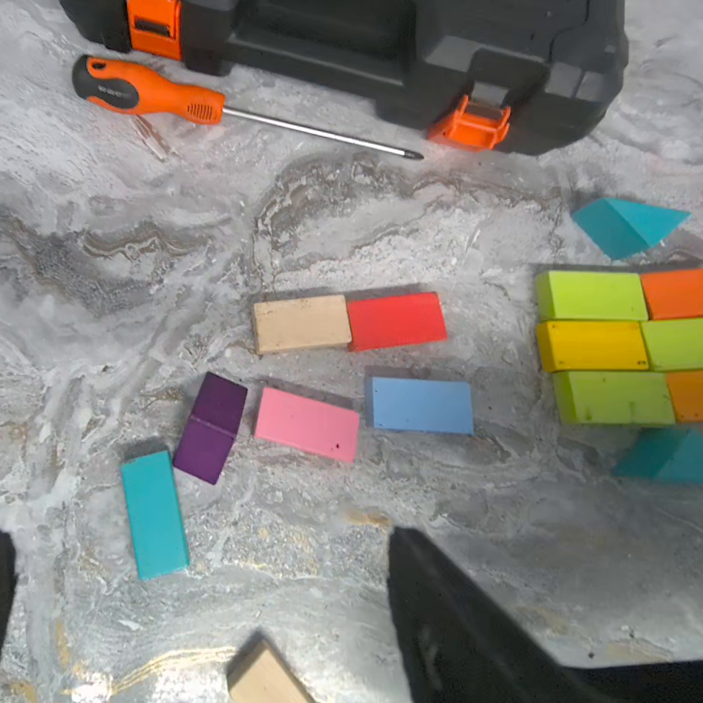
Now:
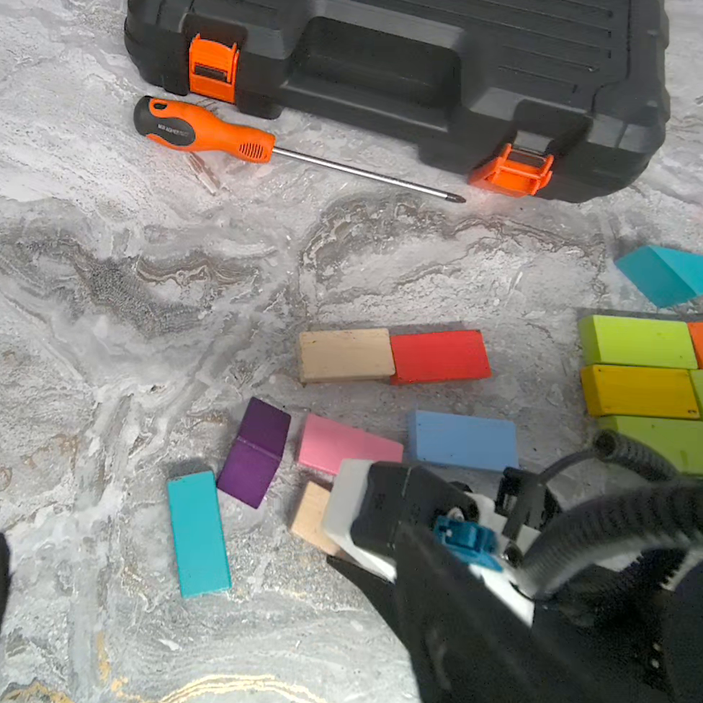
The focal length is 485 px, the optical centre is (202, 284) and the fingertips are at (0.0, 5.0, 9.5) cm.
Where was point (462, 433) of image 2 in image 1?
[418, 397]
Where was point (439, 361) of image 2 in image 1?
[396, 326]
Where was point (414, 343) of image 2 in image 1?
[371, 309]
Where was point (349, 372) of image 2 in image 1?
[306, 341]
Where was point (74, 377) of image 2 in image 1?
[21, 362]
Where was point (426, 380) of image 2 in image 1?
[382, 345]
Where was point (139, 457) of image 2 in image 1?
[92, 441]
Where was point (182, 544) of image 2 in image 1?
[139, 526]
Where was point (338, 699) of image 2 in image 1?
[298, 664]
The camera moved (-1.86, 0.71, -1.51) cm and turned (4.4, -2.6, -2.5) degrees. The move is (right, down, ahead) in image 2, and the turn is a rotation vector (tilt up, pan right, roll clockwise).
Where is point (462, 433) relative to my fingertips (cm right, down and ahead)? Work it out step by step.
Same point in image 1: (418, 397)
Lens distortion: small
With the camera's turn undone = (418, 397) rotated by (-4.4, 2.6, 2.5) degrees = (444, 450)
Disparity in x = 444 − 462 = -18 px
Pixels from centre = 444 − 202 = 242 px
Depth = (focal length × move right − pixels from centre × move ahead) ÷ disparity = (485 × (-1.86) − 242 × (-1.51)) ÷ (-18) = (-902.1 − (-365.42)) ÷ (-18) = -536.68 ÷ (-18) = 29.8 cm
Right of the camera ≈ 16.0 cm
Down from the camera ≈ 8.6 cm
From the fingertips = (right, down, depth) − fingertips = (16.0, 8.6, 29.8) − (0.0, 5.0, 9.5) = (16.0, 3.6, 20.3) cm
Between the fingers? no
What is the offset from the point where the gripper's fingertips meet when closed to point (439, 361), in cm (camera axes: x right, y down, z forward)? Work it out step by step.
Same point in image 1: (396, 326)
Lens distortion: small
With the camera's turn undone = (396, 326) rotated by (-4.4, 2.6, 2.5) degrees = (421, 374)
Disparity in x = 421 − 439 = -18 px
Pixels from centre = 421 − 202 = 219 px
Depth = (focal length × move right − pixels from centre × move ahead) ÷ disparity = (485 × (-1.86) − 219 × (-1.51)) ÷ (-18) = (-902.1 − (-330.69)) ÷ (-18) = -571.41 ÷ (-18) = 31.7 cm
Right of the camera ≈ 15.5 cm
Down from the camera ≈ 4.7 cm
From the fingertips = (right, down, depth) − fingertips = (15.5, 4.7, 31.7) − (0.0, 5.0, 9.5) = (15.5, -0.3, 22.2) cm
Between the fingers? no
